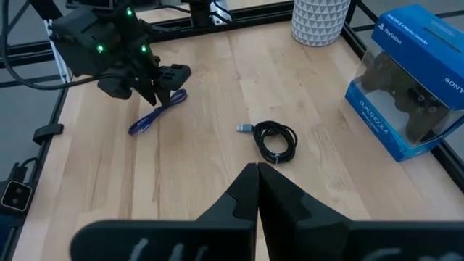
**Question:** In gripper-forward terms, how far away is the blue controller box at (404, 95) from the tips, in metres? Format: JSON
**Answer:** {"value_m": 0.263}

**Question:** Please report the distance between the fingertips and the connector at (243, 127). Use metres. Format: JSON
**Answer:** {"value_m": 0.358}

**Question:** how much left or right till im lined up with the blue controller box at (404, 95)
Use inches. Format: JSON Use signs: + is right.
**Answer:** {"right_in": 10.1}

